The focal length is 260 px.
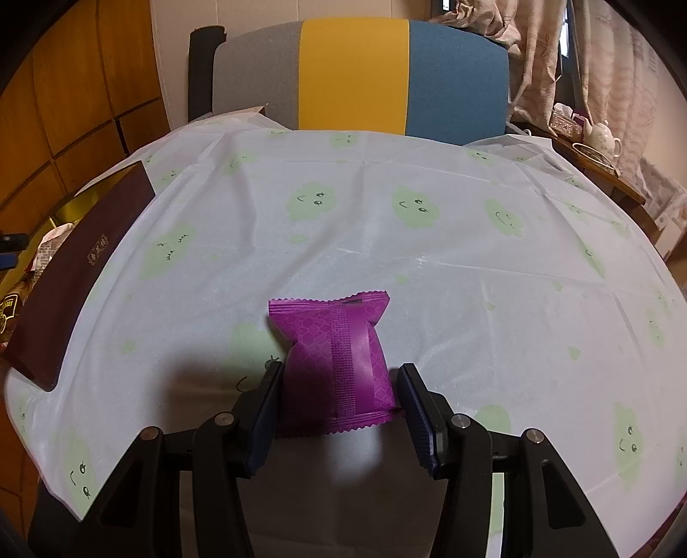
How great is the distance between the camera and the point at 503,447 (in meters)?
0.06

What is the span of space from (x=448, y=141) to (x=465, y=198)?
717mm

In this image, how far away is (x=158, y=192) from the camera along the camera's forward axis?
0.26 meters

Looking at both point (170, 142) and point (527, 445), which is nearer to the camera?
point (527, 445)

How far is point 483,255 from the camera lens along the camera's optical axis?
18.3 centimetres

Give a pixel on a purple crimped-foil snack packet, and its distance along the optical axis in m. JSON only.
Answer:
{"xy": [338, 343], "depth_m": 0.103}

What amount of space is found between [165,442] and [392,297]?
13.5 cm

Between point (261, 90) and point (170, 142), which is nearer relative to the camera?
point (170, 142)

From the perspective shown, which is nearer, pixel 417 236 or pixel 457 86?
pixel 417 236

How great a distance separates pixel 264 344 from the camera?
0.13 m

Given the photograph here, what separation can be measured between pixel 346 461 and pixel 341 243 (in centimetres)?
14.0

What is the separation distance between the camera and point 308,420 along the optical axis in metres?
0.10

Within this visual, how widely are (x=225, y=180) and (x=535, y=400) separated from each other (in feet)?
1.11

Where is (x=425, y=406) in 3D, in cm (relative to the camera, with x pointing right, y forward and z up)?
(2.9, 8.2, -3.7)

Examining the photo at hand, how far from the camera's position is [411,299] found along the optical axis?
0.505ft

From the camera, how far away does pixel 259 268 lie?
169 mm

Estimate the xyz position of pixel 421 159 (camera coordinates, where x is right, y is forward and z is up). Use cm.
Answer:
(10.5, 30.0, 18.3)

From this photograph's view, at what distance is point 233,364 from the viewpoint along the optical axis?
0.410 feet
